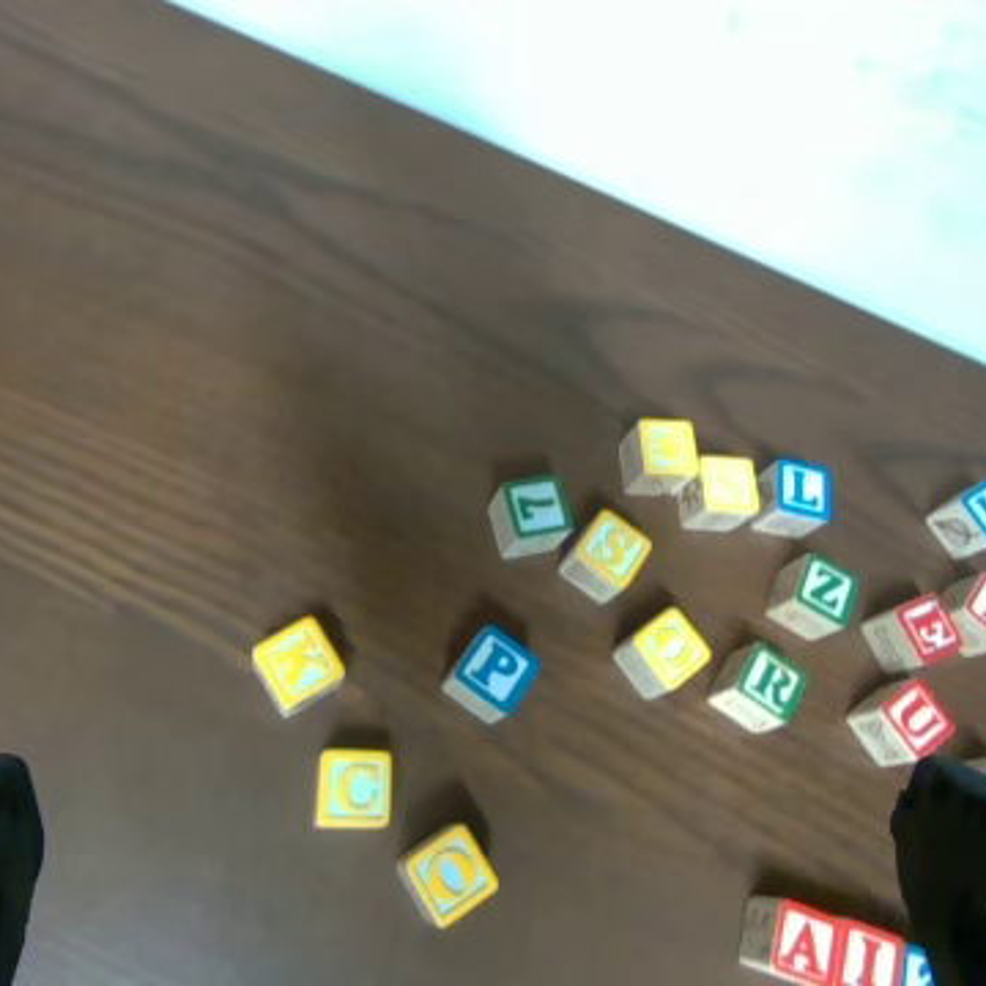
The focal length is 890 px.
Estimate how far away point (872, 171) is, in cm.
47.9
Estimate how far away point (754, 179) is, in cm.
51.0
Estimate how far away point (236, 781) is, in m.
0.39
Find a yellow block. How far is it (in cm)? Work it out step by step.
Location: (299, 666)
Edges: (279, 634), (317, 698)
Size in the image = sqrt((317 - 279)**2 + (698 - 634)**2) = 74 px
True size ~ 3.2 cm
Depth = focal length * true size / size in the image = 890 * 3.2 / 74 = 38.5 cm
